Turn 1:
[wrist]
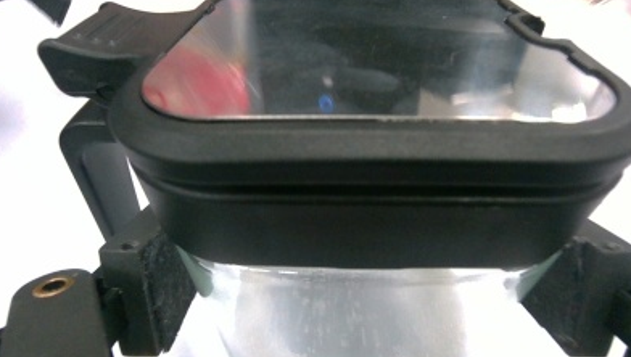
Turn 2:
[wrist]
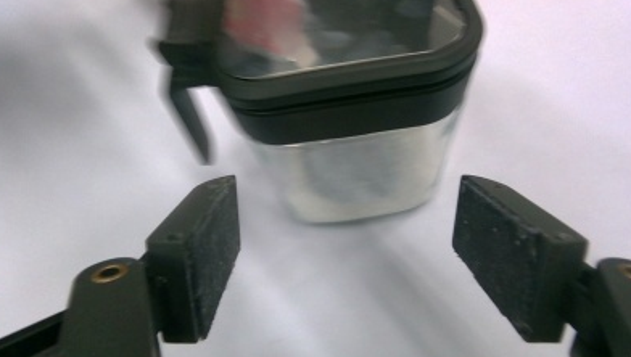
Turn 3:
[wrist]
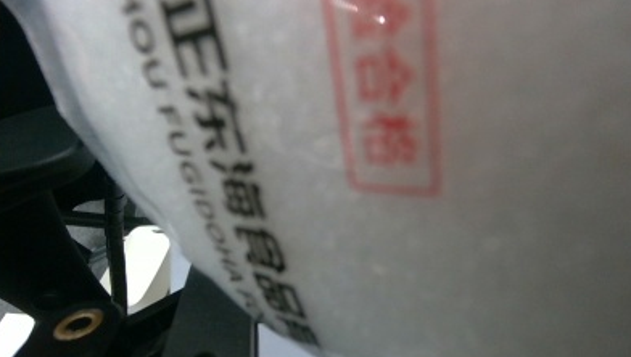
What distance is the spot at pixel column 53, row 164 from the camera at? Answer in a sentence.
The distance between the lens and the spot at pixel column 53, row 164 is 219 millimeters.
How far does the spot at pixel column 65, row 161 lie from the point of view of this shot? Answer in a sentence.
The camera is separated from the spot at pixel column 65, row 161 by 222 millimeters.
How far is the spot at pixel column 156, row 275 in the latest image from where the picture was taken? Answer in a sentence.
The spot at pixel column 156, row 275 in the latest image has a depth from the camera of 1037 millimeters.
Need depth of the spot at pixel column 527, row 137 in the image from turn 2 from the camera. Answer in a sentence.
The spot at pixel column 527, row 137 in the image from turn 2 appears at a camera distance of 166 millimeters.
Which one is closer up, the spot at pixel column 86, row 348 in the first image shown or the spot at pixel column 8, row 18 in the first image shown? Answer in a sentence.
Depth-wise, of the spot at pixel column 86, row 348 in the first image shown and the spot at pixel column 8, row 18 in the first image shown, the nearer is the spot at pixel column 86, row 348 in the first image shown.
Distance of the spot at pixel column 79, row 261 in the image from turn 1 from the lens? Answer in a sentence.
From the lens, the spot at pixel column 79, row 261 in the image from turn 1 is about 164 millimeters away.
